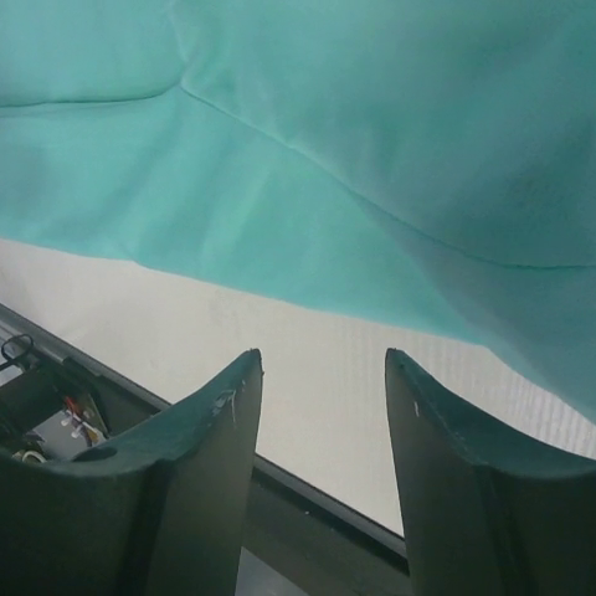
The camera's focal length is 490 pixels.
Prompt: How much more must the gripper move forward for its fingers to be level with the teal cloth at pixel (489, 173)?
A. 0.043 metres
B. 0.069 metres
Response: A

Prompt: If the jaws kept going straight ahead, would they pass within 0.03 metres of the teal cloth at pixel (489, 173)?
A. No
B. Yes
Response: A

